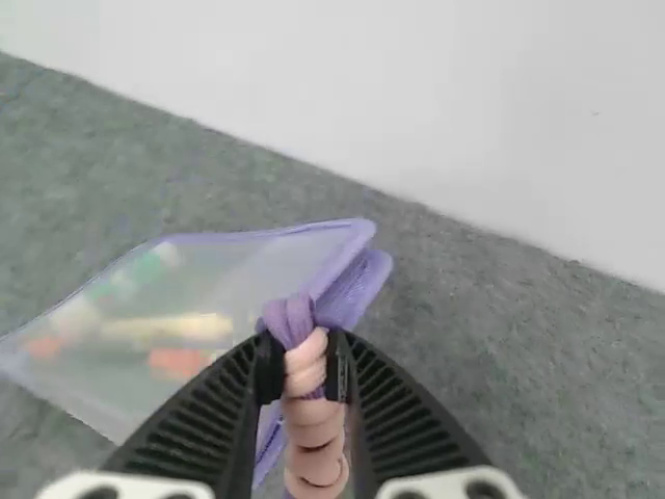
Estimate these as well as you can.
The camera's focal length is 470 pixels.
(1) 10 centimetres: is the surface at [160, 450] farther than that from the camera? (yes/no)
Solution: no
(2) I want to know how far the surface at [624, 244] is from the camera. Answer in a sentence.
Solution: Relative to the camera, the surface at [624, 244] sits at a depth of 39.1 centimetres.
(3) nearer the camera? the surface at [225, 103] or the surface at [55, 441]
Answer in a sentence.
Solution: Comparing how far the surface at [225, 103] and the surface at [55, 441] are from the camera, the nearer is the surface at [55, 441].
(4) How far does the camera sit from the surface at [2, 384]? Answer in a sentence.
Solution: In camera coordinates, the surface at [2, 384] has a depth of 27.3 centimetres.
